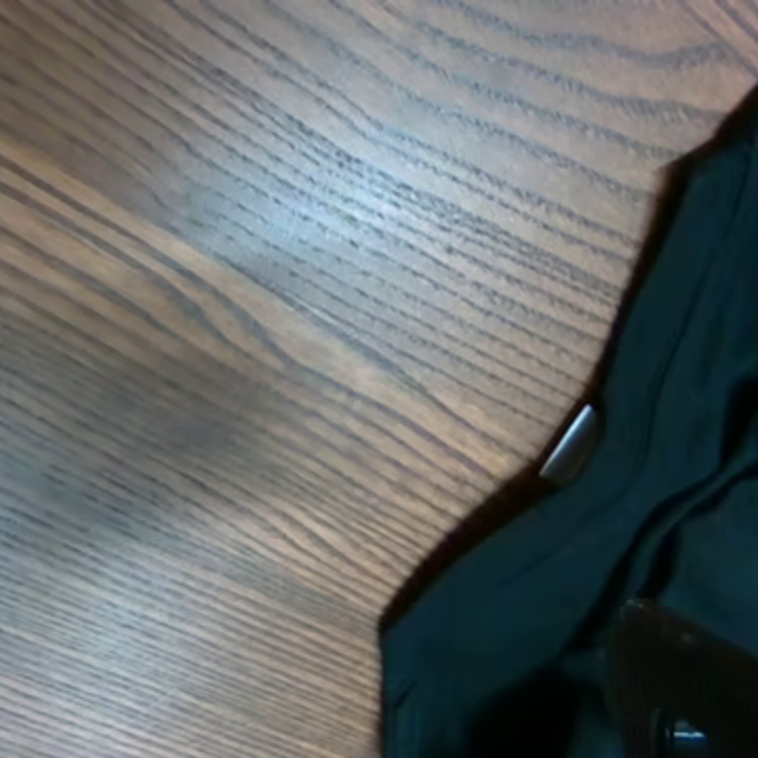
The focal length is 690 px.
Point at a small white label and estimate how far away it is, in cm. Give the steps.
Pixel: (571, 441)
Edges: (551, 480), (597, 415)
Span in pixels = √((597 - 551)² + (480 - 415)²) = 80 px
Real span ≈ 2.5 cm
Depth = focal length · real span / span in pixels = 690 · 2.5 / 80 = 21.6 cm
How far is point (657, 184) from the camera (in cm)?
19.4
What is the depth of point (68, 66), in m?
0.157
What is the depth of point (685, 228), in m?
0.197
